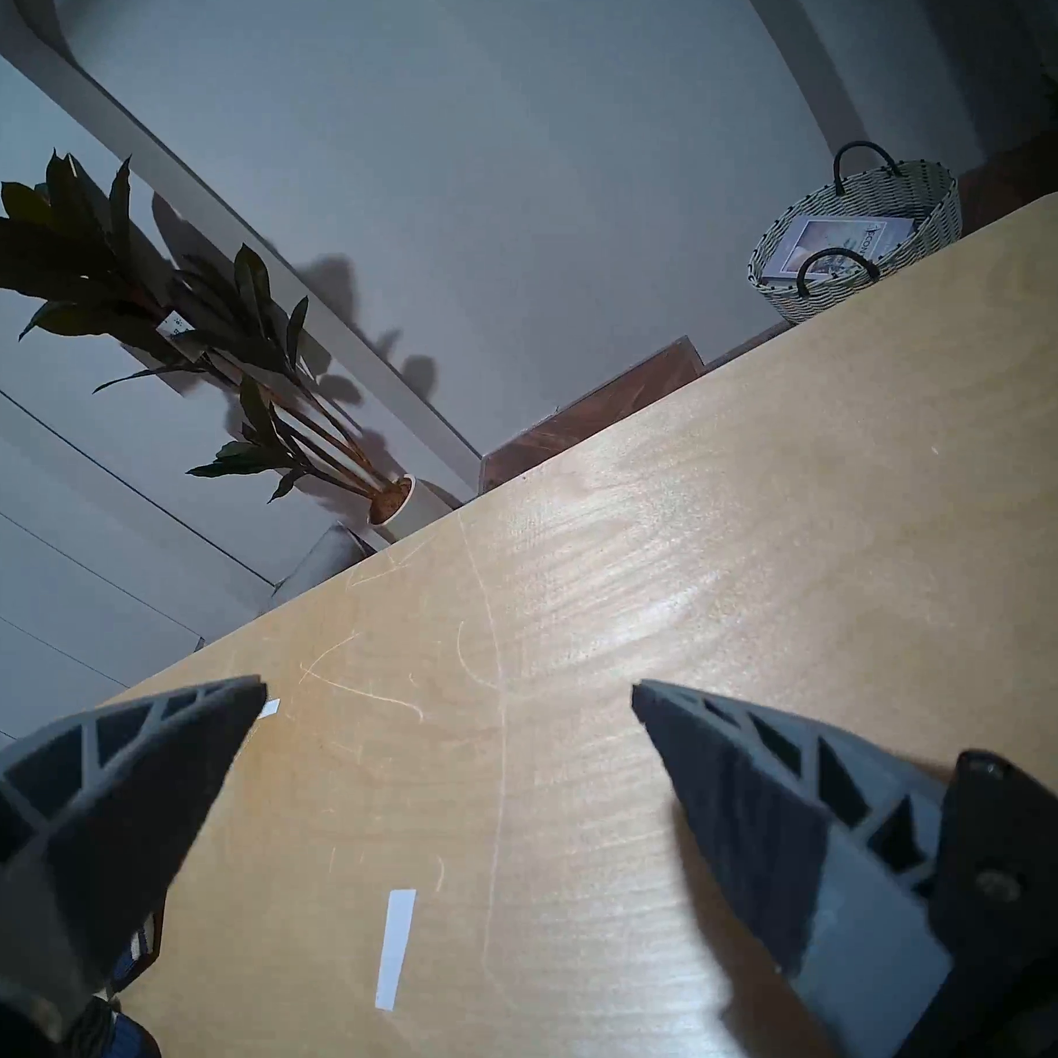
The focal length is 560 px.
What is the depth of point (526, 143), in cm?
131.9
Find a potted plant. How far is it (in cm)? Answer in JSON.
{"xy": [47, 248], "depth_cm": 114.9}
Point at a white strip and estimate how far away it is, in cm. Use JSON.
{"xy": [402, 899], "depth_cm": 21.2}
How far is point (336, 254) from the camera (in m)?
1.589
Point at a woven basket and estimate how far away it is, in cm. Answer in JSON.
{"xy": [916, 189], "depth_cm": 84.6}
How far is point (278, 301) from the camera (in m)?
1.568
